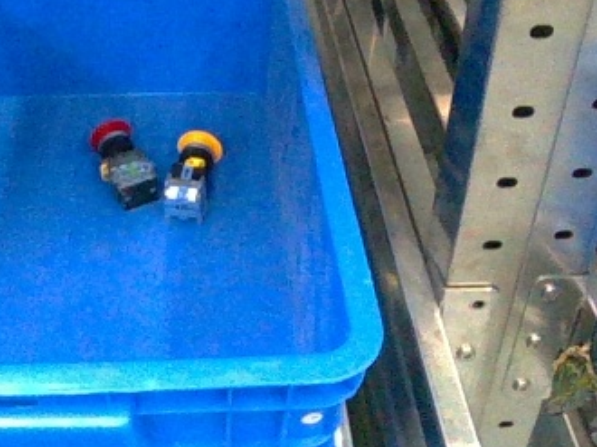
depth to the spot at (199, 218) (m): 0.598
extra camera distance the spot at (268, 4) compared to the spot at (473, 362) (m): 0.168
viewer distance to the spot at (152, 256) (m): 0.575
Distance (the spot at (152, 256), the spot at (306, 174)) (m): 0.154
farther item, the spot at (306, 174) vs the spot at (342, 214): spot at (306, 174)
distance camera to the spot at (436, 380) (m): 0.472
the spot at (342, 214) distance from the spot at (199, 218) (m): 0.200
